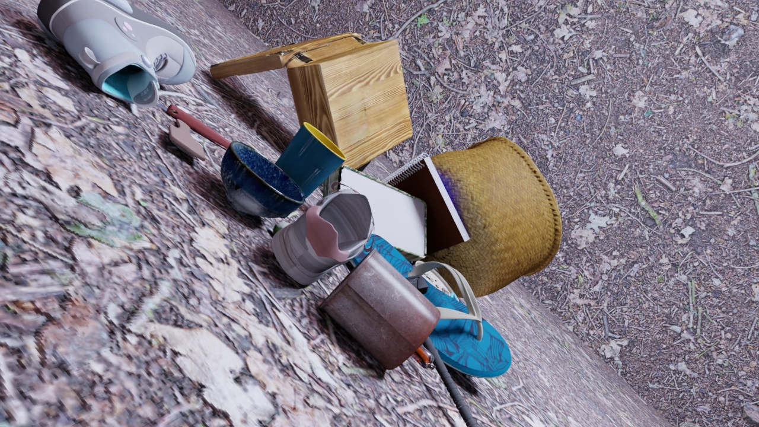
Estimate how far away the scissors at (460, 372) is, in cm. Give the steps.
Edges: (455, 297), (464, 378)
Physical size across the line of sight: about 12.6 cm
Size in pixels = sqrt((464 - 455)^2 + (378 - 297)^2) = 81 px
Focal length: about 540 px
Distance = focal length * physical size / size in pixels = 540 * 12.6 / 81 = 84.0 cm
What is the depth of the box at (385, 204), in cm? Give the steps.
Edges: (327, 179), (426, 254)
Physical size across the line of sight: about 21.0 cm
Size in pixels = sqrt((426 - 327)^2 + (254 - 179)^2) = 124 px
Distance = focal length * physical size / size in pixels = 540 * 21.0 / 124 = 91.5 cm
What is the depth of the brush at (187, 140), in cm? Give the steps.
Edges: (172, 125), (203, 160)
Physical size across the line of sight: about 6.2 cm
Size in pixels = sqrt((203 - 172)^2 + (160 - 125)^2) = 47 px
Distance = focal length * physical size / size in pixels = 540 * 6.2 / 47 = 71.2 cm
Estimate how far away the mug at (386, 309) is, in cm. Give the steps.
Edges: (346, 275), (420, 345)
Physical size across the line of sight: about 11.6 cm
Size in pixels = sqrt((420 - 346)^2 + (345 - 275)^2) = 102 px
Distance = focal length * physical size / size in pixels = 540 * 11.6 / 102 = 61.4 cm
